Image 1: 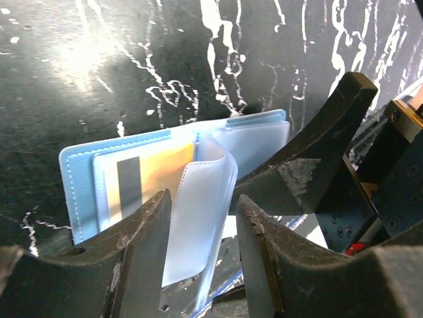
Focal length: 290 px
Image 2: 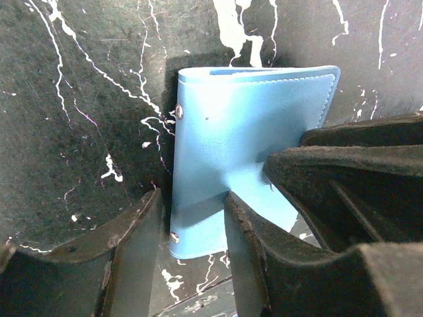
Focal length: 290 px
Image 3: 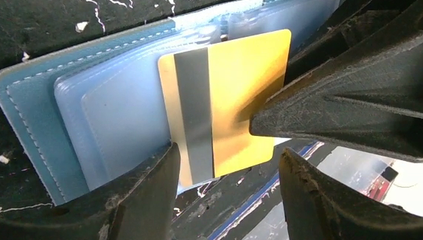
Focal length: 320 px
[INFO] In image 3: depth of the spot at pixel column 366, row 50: 112 mm
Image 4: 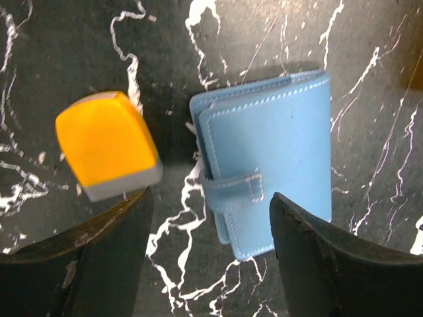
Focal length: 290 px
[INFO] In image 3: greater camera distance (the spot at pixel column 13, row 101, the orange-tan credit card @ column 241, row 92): the orange-tan credit card @ column 241, row 92
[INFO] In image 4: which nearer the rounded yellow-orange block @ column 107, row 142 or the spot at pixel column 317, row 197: the rounded yellow-orange block @ column 107, row 142
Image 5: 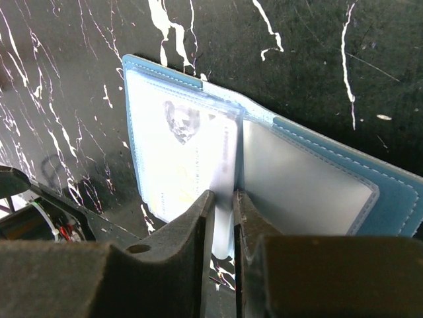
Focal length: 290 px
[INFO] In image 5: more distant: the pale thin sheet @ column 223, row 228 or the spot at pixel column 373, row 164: the pale thin sheet @ column 223, row 228
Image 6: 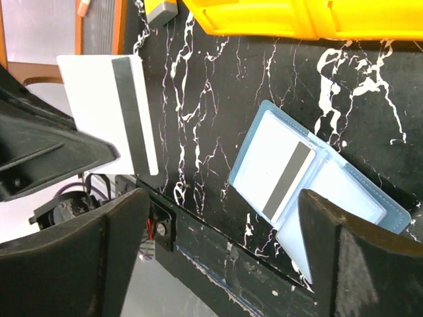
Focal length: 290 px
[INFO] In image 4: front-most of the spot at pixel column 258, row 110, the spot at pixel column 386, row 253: the spot at pixel column 386, row 253
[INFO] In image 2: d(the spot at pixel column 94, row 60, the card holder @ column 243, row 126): 66 mm
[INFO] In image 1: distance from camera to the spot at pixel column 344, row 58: 273 mm
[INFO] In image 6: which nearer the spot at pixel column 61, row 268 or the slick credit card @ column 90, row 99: the spot at pixel column 61, row 268
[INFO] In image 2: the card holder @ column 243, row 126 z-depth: 128 mm
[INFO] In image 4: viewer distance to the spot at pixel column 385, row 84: 167 mm
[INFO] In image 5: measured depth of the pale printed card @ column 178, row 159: 155 mm
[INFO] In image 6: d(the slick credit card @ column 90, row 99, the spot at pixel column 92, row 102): 2 mm
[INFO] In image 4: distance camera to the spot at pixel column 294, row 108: 147 mm
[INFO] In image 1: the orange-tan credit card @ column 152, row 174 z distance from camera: 162 mm
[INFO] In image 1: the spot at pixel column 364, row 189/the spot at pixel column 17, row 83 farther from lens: the spot at pixel column 364, row 189
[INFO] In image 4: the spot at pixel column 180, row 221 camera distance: 199 mm
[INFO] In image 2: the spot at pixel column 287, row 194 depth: 123 mm
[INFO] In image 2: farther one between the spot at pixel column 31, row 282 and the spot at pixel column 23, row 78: the spot at pixel column 23, row 78
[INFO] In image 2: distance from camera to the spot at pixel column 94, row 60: 103 mm
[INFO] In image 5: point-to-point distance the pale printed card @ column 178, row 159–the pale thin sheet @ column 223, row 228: 44 mm
